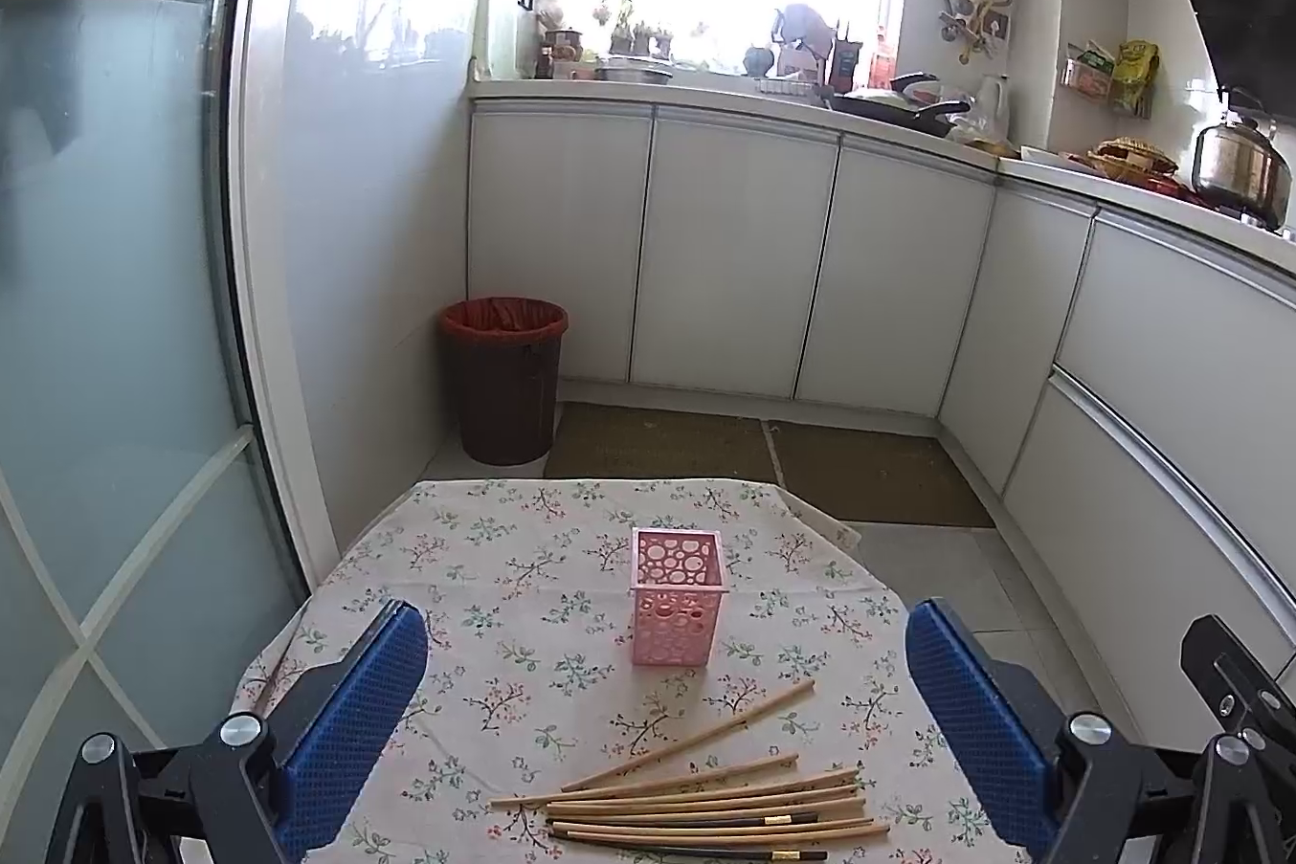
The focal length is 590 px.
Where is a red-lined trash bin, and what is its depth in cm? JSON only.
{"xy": [502, 342], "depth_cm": 105.7}
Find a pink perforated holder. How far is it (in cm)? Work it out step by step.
Position in the image: (678, 566)
Opposite edges: (679, 530), (679, 666)
Size in pixels = 666 - 530 = 136 px
Physical size ~ 12.2 cm
Depth = focal length * physical size / size in pixels = 590 * 12.2 / 136 = 52.9 cm
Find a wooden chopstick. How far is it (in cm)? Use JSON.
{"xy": [790, 696], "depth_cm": 47.8}
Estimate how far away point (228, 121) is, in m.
0.297
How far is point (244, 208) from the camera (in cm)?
34.9
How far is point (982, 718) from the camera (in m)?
0.079
